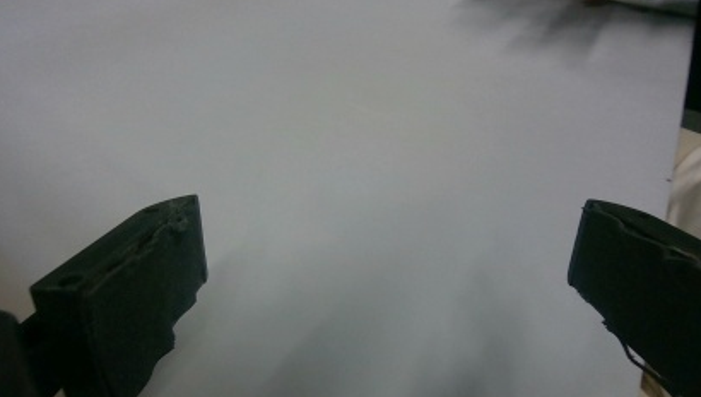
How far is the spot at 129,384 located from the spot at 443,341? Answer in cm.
Roughly 9.6 cm in a straight line.
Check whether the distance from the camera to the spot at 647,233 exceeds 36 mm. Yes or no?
Yes
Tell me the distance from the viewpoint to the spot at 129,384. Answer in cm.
6.3 cm from the camera.
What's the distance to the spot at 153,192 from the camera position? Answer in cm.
Approximately 17.0 cm.
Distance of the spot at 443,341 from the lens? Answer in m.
Looks like 0.127 m.
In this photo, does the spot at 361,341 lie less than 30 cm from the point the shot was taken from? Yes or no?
Yes
